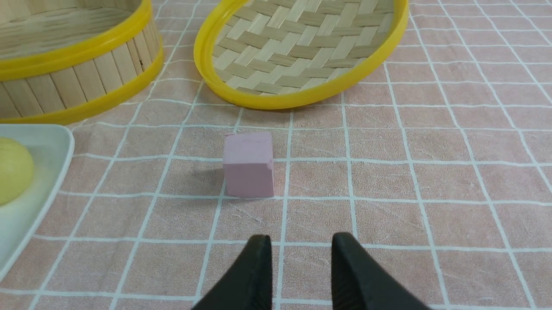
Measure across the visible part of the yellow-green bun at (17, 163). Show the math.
Physical span ≈ 4.0 cm
Opposite edges: (17, 142), (17, 197)
Span in pixels = 197 - 142 = 55 px
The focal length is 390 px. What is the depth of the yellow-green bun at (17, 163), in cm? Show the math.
Distance = focal length · physical span / span in pixels = 390 · 4.0 / 55 = 28.4 cm
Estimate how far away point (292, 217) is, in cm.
27.7
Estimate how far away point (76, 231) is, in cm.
27.6
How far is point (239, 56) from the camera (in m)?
0.431
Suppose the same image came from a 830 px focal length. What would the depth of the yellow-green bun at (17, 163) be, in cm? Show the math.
Distance = focal length · physical span / span in pixels = 830 · 4.0 / 55 = 60.4 cm
